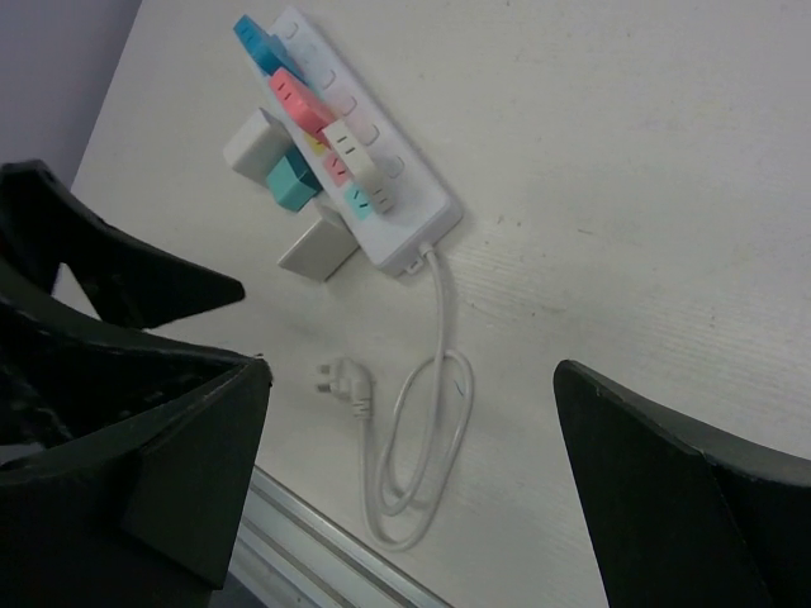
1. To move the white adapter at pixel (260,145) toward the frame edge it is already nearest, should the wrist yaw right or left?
right
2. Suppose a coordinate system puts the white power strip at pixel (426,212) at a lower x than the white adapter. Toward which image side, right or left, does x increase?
left
